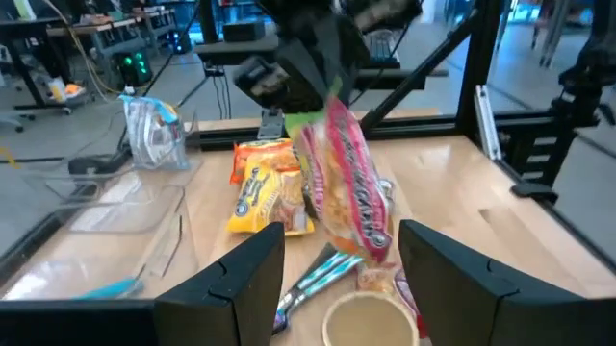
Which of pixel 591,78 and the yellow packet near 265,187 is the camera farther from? Pixel 591,78, I'd say.
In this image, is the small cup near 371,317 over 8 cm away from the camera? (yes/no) yes
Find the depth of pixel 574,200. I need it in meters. Looks like 1.74 m.
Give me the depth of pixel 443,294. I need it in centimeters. Roughly 8 cm from the viewpoint.
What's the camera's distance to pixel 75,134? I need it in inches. It's 119 in away.
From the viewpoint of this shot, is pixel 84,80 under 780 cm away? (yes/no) yes
